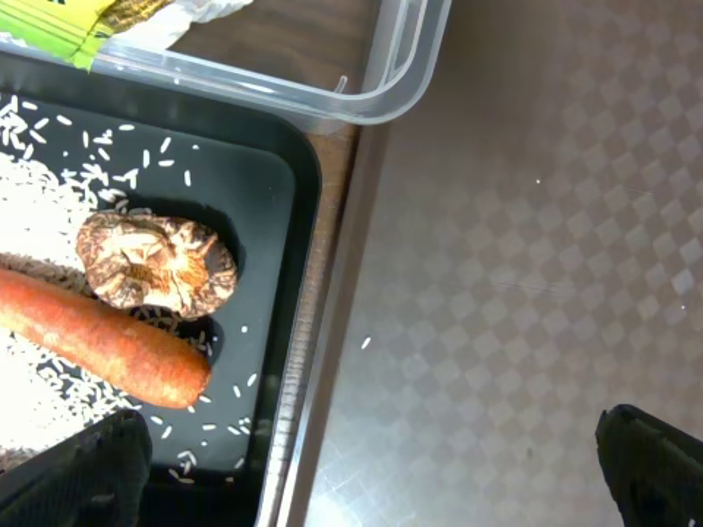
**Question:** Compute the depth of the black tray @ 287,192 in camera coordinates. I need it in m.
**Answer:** 0.226 m.

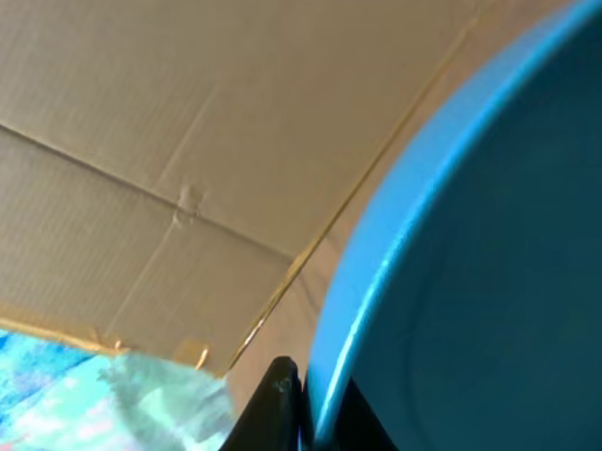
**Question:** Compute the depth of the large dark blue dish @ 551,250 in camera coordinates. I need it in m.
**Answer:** 0.122 m.

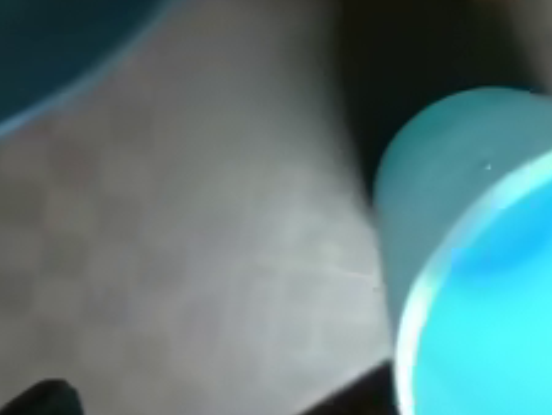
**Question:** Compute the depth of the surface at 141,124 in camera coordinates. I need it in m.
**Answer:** 0.199 m.

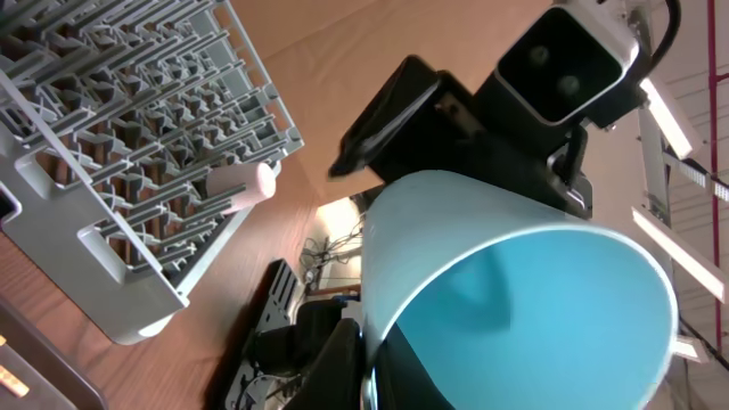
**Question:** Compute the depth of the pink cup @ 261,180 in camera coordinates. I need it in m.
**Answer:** 0.558 m.

